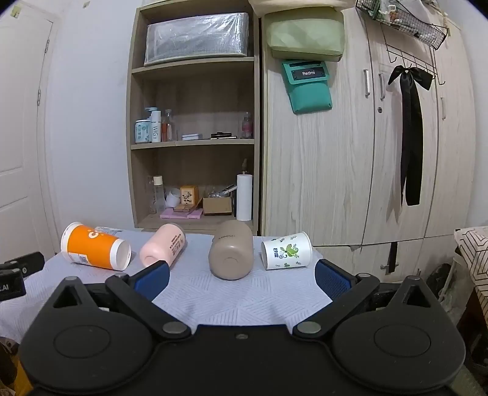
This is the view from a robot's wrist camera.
1. How much is the width of the beige MINISO tumbler?
around 6.9 cm
2. Estimate the camera's range to the orange paper cup at pixel (84, 245).
around 34.4 cm
